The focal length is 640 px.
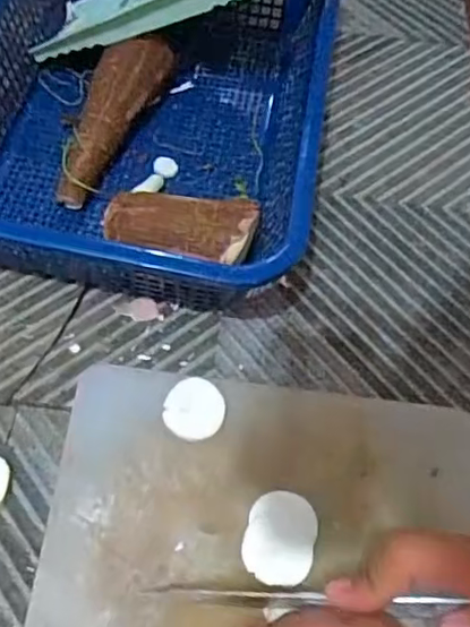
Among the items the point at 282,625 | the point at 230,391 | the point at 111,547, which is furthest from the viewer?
the point at 230,391

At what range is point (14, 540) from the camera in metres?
0.357

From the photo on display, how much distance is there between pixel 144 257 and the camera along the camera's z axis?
0.360 meters

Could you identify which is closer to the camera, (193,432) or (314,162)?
(193,432)

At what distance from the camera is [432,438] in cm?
41.3

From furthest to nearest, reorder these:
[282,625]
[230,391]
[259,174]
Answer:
[259,174]
[230,391]
[282,625]

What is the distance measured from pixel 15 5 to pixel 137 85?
169mm

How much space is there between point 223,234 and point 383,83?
0.875ft

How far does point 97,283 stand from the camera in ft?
1.433

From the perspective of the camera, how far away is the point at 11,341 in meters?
0.413

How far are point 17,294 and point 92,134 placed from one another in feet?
0.426

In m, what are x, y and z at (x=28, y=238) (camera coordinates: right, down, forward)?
(-0.118, -0.043, 0.357)

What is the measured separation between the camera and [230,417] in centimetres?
39.7

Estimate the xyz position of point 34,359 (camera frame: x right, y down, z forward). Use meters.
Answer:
(-0.130, 0.030, 0.411)

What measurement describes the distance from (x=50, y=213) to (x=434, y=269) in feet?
0.927

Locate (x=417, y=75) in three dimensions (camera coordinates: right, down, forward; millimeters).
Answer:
(161, -212, 577)

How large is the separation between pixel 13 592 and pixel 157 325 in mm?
180

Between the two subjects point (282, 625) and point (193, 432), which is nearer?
point (282, 625)

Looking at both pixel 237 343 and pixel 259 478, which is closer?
pixel 259 478

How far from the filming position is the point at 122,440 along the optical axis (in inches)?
15.09

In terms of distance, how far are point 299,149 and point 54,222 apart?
200 mm

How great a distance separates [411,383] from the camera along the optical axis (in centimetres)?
43.0

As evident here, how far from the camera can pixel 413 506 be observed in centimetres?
39.1
